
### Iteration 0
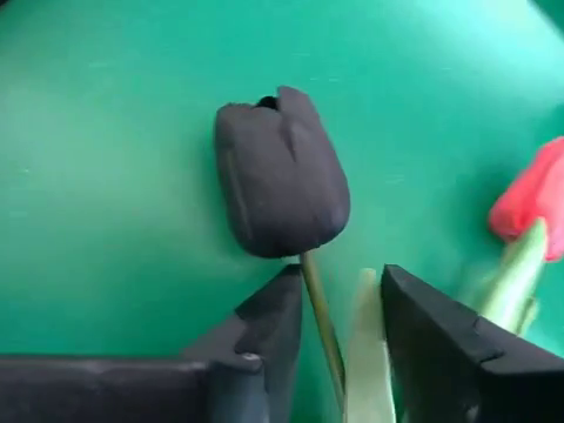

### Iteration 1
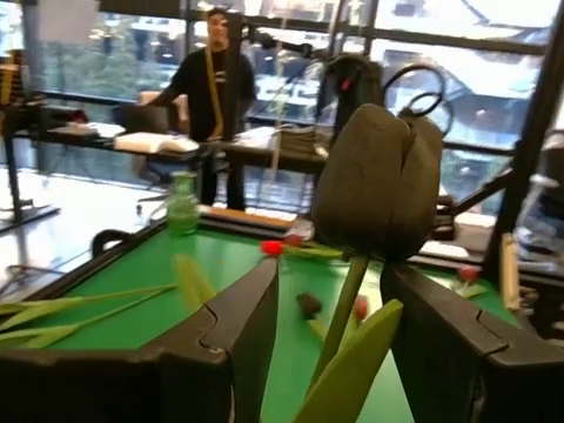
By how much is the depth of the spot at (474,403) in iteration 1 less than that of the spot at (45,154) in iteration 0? 4 cm
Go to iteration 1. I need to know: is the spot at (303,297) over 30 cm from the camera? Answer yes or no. Yes
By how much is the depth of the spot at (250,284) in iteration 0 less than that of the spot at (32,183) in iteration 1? 346 cm
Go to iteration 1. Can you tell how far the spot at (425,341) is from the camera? 8 cm
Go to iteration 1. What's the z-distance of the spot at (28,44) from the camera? 341 cm
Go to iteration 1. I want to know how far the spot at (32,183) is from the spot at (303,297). 382 cm
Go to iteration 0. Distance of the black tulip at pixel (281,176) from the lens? 9 cm
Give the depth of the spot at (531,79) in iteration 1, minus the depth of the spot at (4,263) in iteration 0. 302 cm
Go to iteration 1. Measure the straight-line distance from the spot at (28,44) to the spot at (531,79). 436 cm
